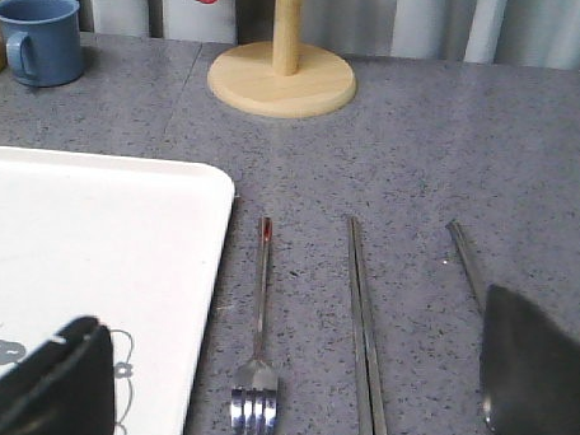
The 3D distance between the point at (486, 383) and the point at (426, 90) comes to 54 centimeters.
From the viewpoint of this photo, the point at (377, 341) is 38 centimeters away.
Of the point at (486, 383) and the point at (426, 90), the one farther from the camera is the point at (426, 90).
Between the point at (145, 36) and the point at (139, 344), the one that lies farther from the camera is the point at (145, 36).
